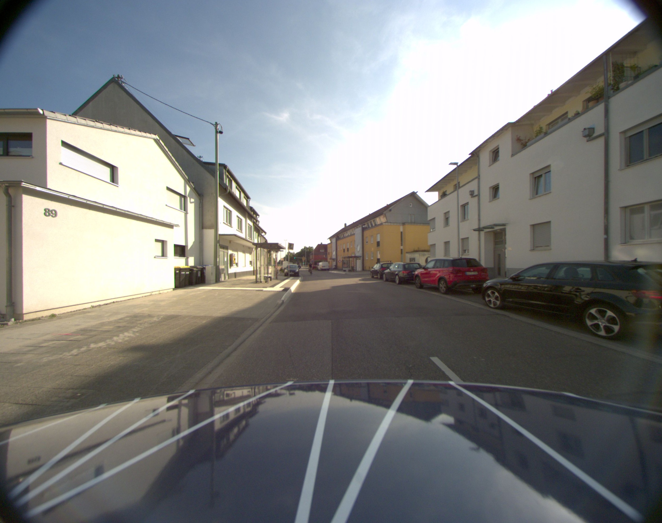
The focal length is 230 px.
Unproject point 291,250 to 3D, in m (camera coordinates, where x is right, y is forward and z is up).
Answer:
(-4.14, 23.62, 1.42)

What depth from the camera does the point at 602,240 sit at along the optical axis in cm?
903

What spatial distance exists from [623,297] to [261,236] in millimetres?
42976

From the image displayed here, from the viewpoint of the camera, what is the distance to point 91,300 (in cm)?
698

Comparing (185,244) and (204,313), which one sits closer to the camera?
(204,313)

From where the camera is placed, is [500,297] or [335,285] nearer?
[500,297]

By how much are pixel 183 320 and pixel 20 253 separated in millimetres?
3676

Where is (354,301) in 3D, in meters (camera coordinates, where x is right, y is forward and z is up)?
(0.89, 9.09, -1.48)

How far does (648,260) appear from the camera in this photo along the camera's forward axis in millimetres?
7722

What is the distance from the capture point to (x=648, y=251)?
772cm

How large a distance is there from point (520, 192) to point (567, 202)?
2.90 m

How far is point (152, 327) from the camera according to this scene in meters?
5.80

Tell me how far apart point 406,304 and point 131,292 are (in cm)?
998

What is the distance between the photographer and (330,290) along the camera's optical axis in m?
13.2

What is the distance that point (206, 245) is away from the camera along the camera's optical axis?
14953 millimetres

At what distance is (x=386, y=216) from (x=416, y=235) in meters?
5.71

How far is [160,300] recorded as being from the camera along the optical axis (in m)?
8.89

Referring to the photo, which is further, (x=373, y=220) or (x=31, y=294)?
(x=373, y=220)

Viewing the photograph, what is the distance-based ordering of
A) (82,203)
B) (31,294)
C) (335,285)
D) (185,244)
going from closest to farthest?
(31,294) < (82,203) < (185,244) < (335,285)

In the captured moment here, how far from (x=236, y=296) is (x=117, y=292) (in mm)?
3835

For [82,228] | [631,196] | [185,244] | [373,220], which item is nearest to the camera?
[82,228]

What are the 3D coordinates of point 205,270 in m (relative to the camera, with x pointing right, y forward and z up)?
(-7.29, 13.40, -0.39)

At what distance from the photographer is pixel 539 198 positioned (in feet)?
38.8
